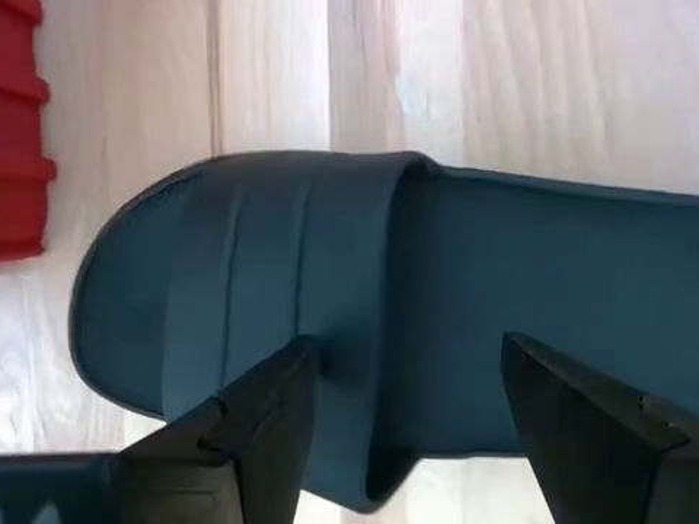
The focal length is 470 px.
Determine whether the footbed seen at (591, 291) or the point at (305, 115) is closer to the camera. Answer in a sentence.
Weighing the footbed seen at (591, 291) against the point at (305, 115) for camera distance, the nearer is the footbed seen at (591, 291).
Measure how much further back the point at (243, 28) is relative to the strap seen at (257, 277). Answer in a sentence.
With the strap seen at (257, 277) set to zero depth, the point at (243, 28) sits at 5.0 cm.
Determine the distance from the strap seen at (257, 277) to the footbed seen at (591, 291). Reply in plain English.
Straight-line distance, the strap seen at (257, 277) to the footbed seen at (591, 291): 9.8 cm.
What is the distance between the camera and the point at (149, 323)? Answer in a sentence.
The camera is separated from the point at (149, 323) by 16.3 cm.
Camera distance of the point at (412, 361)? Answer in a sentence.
Judging by eye, the point at (412, 361) is 14.9 cm from the camera.
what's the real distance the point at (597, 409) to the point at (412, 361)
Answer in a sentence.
The segment joining the point at (597, 409) and the point at (412, 361) has a length of 8.3 cm.
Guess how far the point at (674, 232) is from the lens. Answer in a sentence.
The scene depth at the point at (674, 232) is 13.4 cm.
